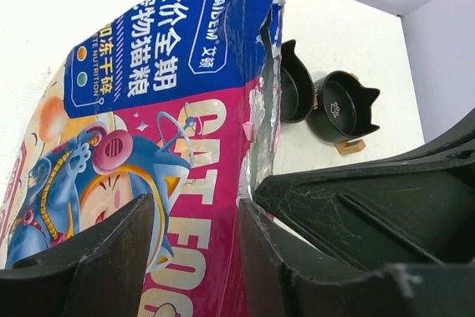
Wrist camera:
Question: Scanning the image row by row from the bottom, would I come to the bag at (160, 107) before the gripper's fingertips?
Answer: No.

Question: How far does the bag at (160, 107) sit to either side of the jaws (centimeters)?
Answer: It's 2.4 cm left.

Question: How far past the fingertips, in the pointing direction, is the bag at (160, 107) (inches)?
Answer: Estimated 3.0 in.

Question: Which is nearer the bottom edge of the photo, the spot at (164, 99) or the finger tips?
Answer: The finger tips are closer to the bottom edge than the spot at (164, 99).

